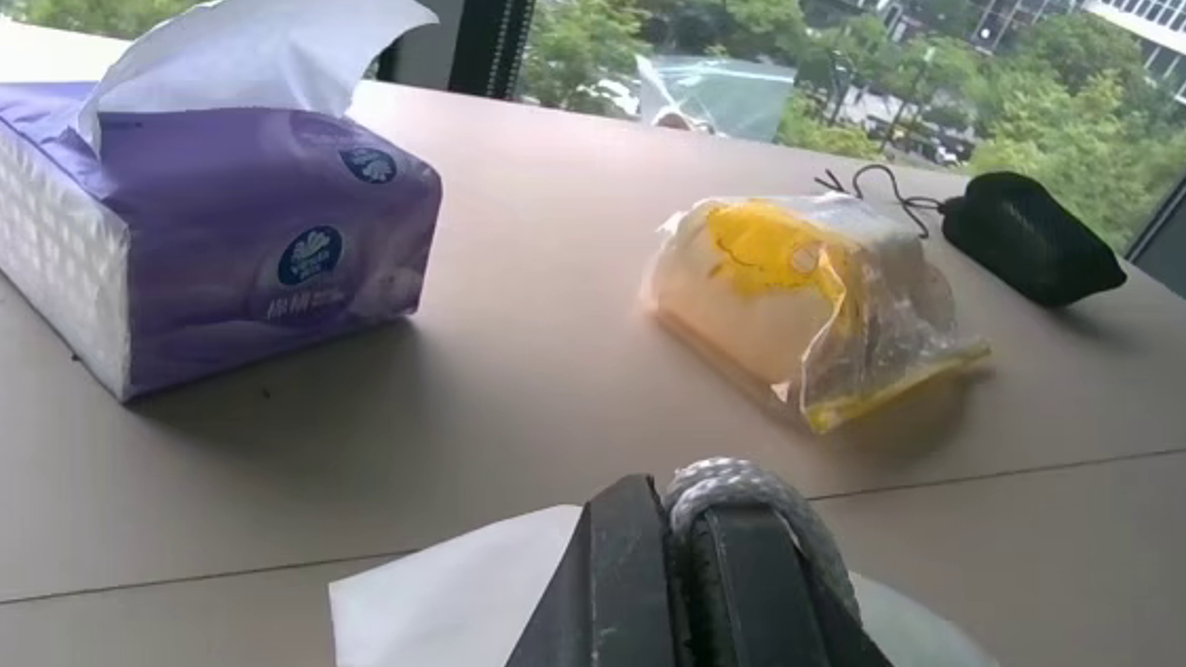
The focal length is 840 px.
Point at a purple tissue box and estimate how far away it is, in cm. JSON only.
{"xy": [237, 235], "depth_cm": 23.7}
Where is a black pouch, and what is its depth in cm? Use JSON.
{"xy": [1005, 220], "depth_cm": 61.2}
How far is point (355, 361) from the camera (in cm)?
29.8
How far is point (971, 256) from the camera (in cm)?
63.5
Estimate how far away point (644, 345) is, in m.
0.379
